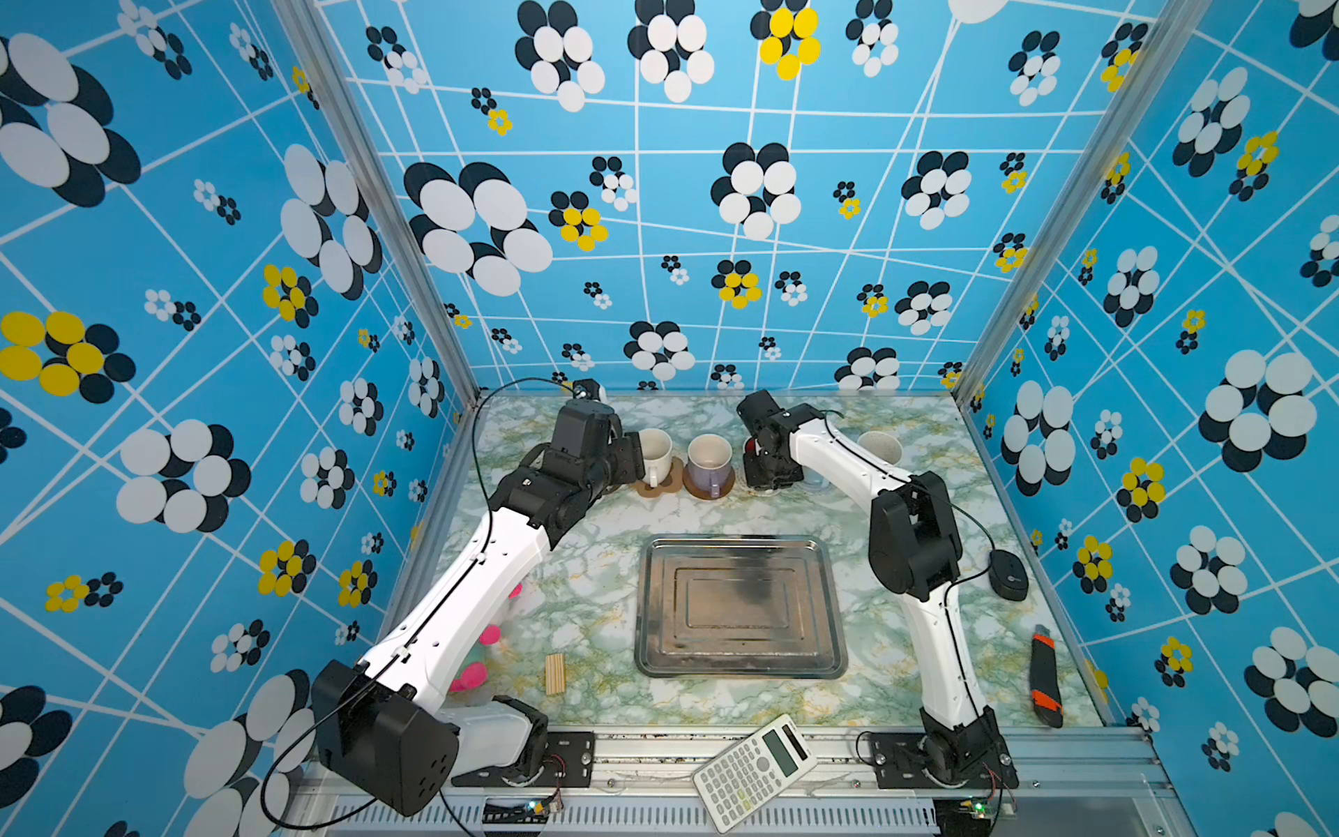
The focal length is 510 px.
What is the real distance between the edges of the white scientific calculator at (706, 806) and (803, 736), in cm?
16.7
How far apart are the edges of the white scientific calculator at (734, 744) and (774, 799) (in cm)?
8.4
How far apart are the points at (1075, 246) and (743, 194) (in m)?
0.601
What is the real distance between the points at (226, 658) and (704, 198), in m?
0.959
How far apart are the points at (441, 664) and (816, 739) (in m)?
0.602
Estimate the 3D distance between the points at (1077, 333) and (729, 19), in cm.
77.6
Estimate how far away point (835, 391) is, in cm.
127.4
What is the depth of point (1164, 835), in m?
0.696
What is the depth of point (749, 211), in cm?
94.1
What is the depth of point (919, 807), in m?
0.718
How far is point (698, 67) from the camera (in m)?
0.766
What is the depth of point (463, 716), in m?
0.534
